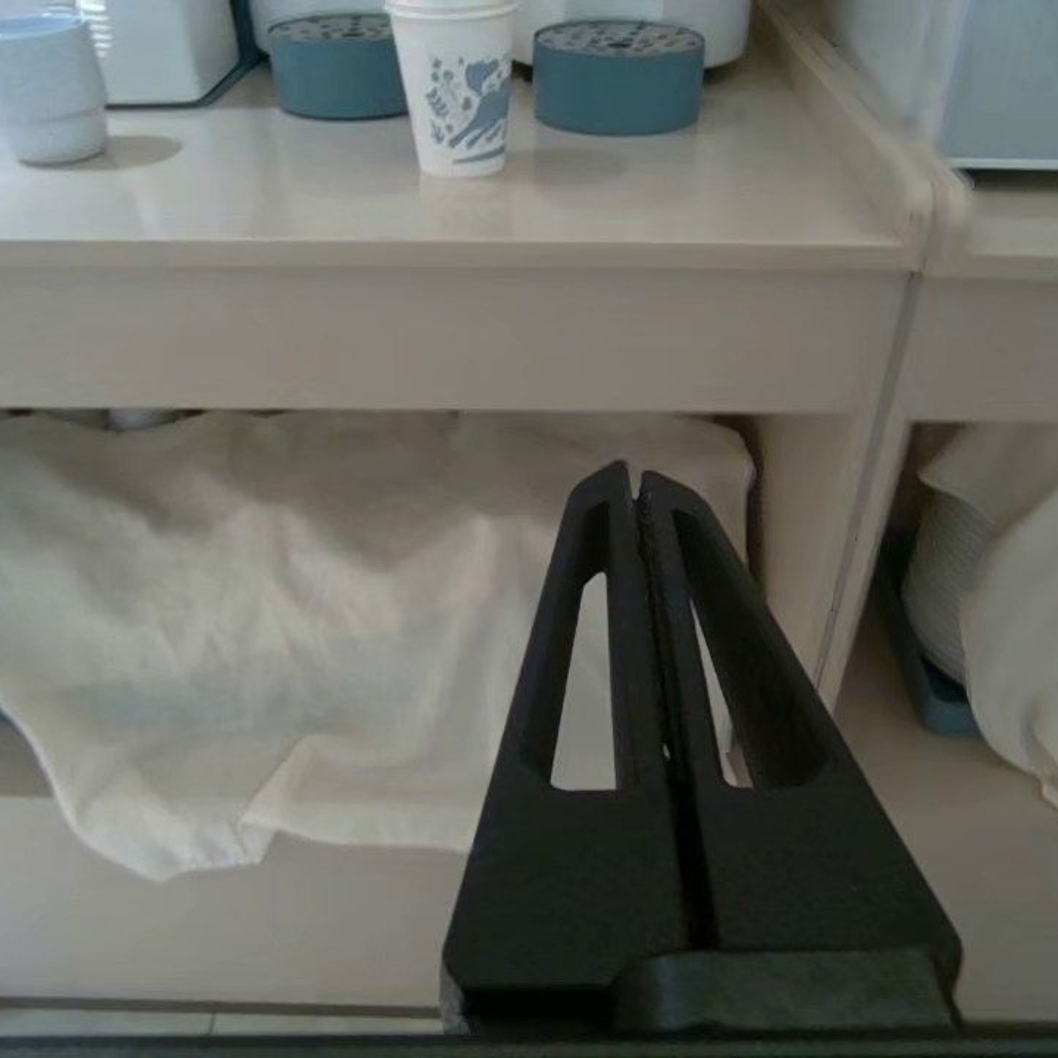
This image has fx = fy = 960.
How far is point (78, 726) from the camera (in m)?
0.810
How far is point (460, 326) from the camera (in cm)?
52.5
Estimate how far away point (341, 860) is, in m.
0.848
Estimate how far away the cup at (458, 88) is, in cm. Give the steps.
Physical size ≈ 6.2 cm
Opposite edges: (403, 88), (512, 88)
Size in pixels = 512 - 403 = 109 px
Distance from the camera = focal length · physical size / size in pixels = 960 · 6.2 / 109 = 54.6 cm
